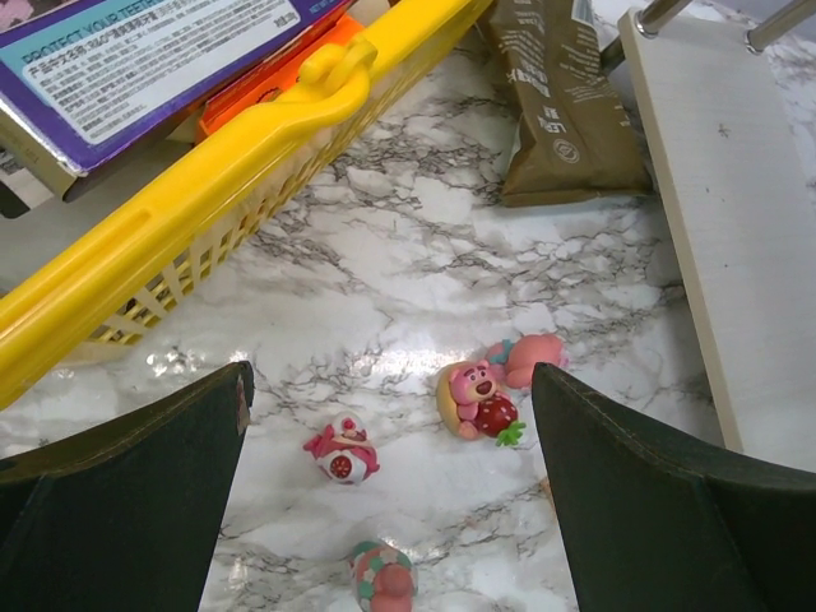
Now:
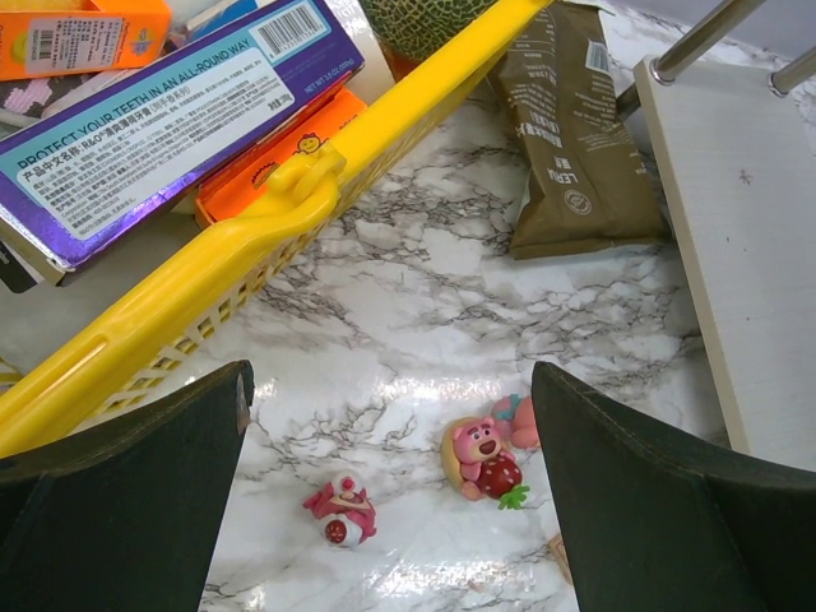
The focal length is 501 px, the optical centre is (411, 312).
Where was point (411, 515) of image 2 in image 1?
[409, 457]
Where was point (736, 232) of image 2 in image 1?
[715, 183]
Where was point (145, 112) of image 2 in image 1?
[152, 17]
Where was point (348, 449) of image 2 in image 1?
[346, 393]
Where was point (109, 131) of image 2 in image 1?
[115, 33]
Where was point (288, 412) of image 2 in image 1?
[285, 357]
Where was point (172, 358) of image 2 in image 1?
[172, 293]
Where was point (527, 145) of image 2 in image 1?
[518, 92]
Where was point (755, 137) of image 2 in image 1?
[732, 92]
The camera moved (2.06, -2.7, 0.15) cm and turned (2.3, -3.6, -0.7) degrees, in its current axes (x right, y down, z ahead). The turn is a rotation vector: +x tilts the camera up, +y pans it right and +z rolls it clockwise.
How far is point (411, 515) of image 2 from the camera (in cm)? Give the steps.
In image 1: (409, 457)
Lens distortion: small
Corrected for the turn = (409, 457) rotated by (-2.3, 3.6, 0.7) degrees = (439, 479)
Shift in y = 479 - 515 = -36 px
Pixels from centre = 479 - 312 = 167 px
Depth = (focal length * move down - pixels from centre * move ahead) / shift = (501 * (-2.7) - 167 * 0.15) / (-36) = (-1352.7 - 25.05) / (-36) = -1377.75 / (-36) = 38.3 cm
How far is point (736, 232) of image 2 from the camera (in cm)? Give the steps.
In image 1: (715, 183)
Lens distortion: small
Corrected for the turn = (715, 183) rotated by (-2.3, 3.6, 0.7) degrees = (758, 203)
Shift in y = 203 - 232 = -29 px
Pixels from centre = 203 - 312 = -109 px
Depth = (focal length * move down - pixels from centre * move ahead) / shift = (501 * (-2.7) - (-109) * 0.15) / (-29) = (-1352.7 - (-16.35)) / (-29) = -1336.35 / (-29) = 46.1 cm
